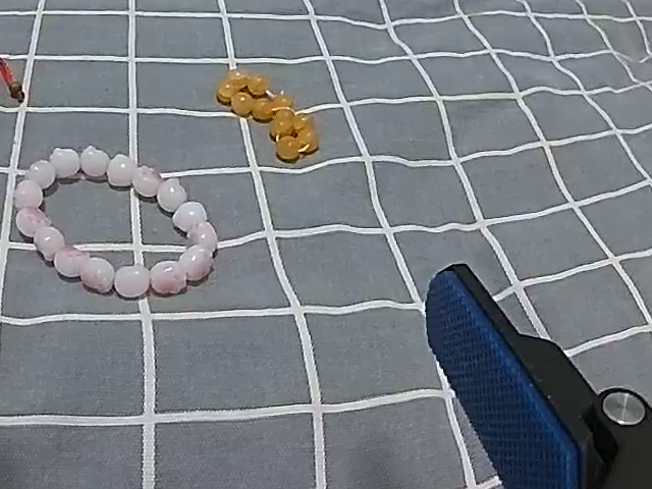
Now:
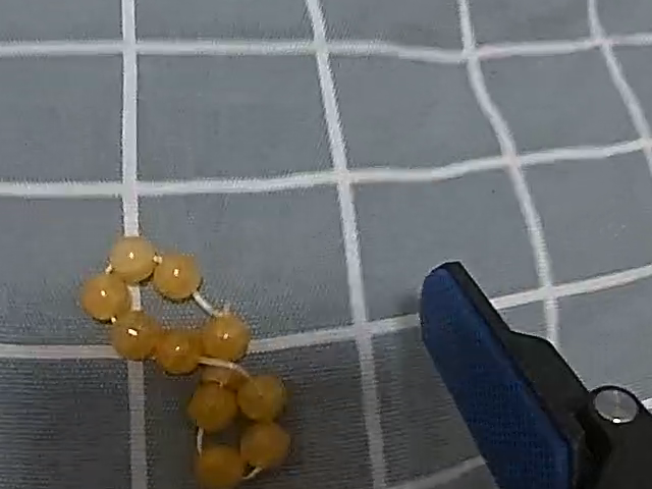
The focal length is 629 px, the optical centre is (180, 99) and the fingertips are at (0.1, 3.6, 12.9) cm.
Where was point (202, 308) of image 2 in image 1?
[272, 97]
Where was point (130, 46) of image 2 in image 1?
[224, 14]
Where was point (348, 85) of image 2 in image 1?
[327, 31]
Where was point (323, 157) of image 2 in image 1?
[318, 53]
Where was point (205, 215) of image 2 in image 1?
[267, 69]
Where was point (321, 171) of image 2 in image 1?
[318, 56]
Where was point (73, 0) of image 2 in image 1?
[194, 0]
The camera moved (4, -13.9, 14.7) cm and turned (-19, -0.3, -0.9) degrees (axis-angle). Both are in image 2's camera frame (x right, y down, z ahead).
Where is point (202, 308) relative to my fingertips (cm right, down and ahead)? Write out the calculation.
Match in image 1: (272, 97)
Lens distortion: small
Corrected for the turn = (272, 97) rotated by (19, 0.3, 0.9) degrees = (283, -118)
Shift in y = -118 - 308 = -426 px
Pixels from centre = -118 - 99 = -217 px
Depth = (focal length × move down - pixels from centre × move ahead) / shift = (629 × (-13.9) - (-217) × 14.7) / (-426) = (-8743.1 - (-3189.9)) / (-426) = -5553.2 / (-426) = 13.0 cm
Right of the camera ≈ 0.5 cm
Down from the camera ≈ 4.5 cm
Offset = (right, down, depth) - fingertips = (0.5, 4.5, 13.0) - (0.1, 3.6, 12.9) = (0.4, 0.9, 0.1) cm
Between the fingers? yes
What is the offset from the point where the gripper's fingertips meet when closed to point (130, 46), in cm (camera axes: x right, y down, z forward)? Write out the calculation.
Match in image 1: (224, 14)
Lens distortion: small
Corrected for the turn = (224, 14) rotated by (19, 0.3, 0.9) degrees = (236, -217)
Shift in y = -217 - 46 = -263 px
Pixels from centre = -217 - 99 = -316 px
Depth = (focal length × move down - pixels from centre × move ahead) / shift = (629 × (-13.9) - (-316) × 14.7) / (-263) = (-8743.1 - (-4645.2)) / (-263) = -4097.9 / (-263) = 15.6 cm
Right of the camera = (x - centre x) × depth / focal length = (130 - 180) × 15.6 / 629 = -1.2 cm
Down from the camera = (y - centre y) × depth / focal length = (46 - 99) × 15.6 / 629 = -1.3 cm
Offset = (right, down, depth) - fingertips = (-1.2, -1.3, 15.6) - (0.1, 3.6, 12.9) = (-1.3, -4.9, 2.7) cm
Between the fingers? no
